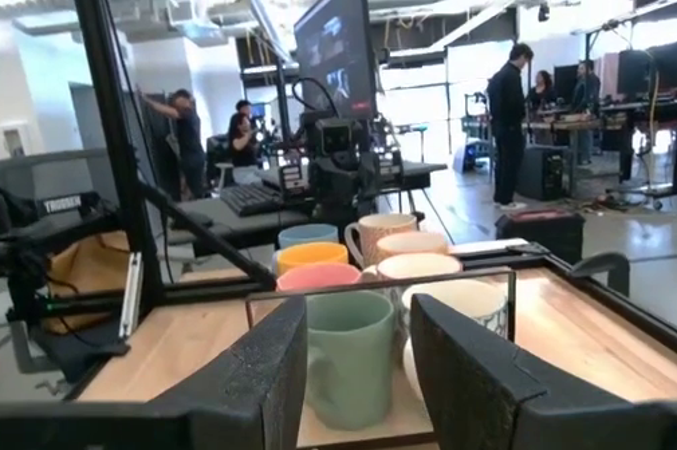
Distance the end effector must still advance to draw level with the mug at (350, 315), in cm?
~21.1 cm
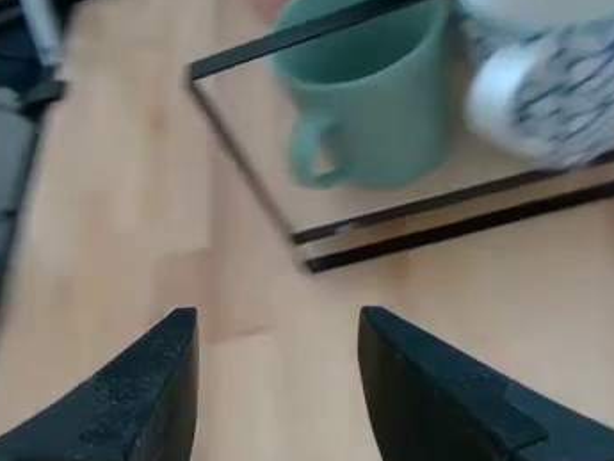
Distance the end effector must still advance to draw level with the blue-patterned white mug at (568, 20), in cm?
~14.3 cm
